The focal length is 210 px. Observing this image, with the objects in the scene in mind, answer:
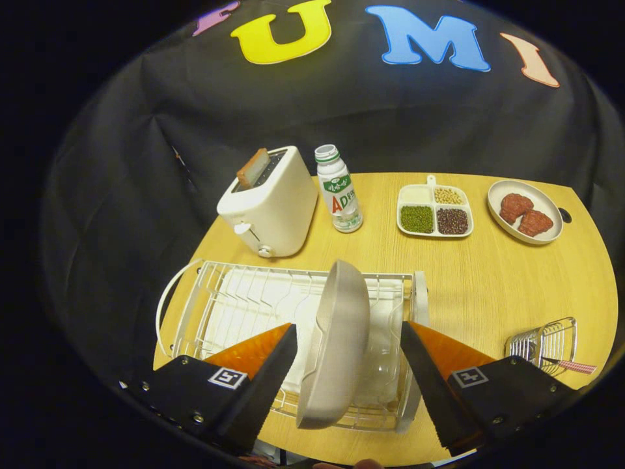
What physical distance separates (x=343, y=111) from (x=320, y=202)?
0.300 m

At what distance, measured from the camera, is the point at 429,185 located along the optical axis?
42.6 cm

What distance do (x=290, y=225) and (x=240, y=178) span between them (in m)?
0.139

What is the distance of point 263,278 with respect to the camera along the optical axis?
1.331ft

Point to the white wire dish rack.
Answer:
[224,296]

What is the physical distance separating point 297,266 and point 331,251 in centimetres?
7.3

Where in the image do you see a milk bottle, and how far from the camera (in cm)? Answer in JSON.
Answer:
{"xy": [338, 189], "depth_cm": 33.9}

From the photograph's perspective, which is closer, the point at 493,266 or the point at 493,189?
the point at 493,266

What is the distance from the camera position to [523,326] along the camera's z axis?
0.170 m

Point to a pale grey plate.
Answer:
(341,339)

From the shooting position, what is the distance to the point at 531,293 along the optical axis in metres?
0.195

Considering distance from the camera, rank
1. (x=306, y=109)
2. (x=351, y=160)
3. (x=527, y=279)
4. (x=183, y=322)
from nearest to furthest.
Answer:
(x=527, y=279)
(x=183, y=322)
(x=306, y=109)
(x=351, y=160)

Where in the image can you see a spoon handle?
(575, 367)

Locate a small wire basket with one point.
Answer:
[543, 342]

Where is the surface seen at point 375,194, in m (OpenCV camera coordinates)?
(0.146, -0.111, 0.483)

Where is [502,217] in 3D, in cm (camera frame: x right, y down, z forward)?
(37.2, -4.6, 30.0)

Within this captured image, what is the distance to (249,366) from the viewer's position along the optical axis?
8.2 cm

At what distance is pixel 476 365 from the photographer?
57 millimetres

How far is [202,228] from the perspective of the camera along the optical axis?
0.877 meters

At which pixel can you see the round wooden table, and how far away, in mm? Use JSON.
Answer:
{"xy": [504, 280], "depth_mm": 238}

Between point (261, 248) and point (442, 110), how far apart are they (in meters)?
0.595

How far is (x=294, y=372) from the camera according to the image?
0.859 feet

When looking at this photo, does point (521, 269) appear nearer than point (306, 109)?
Yes
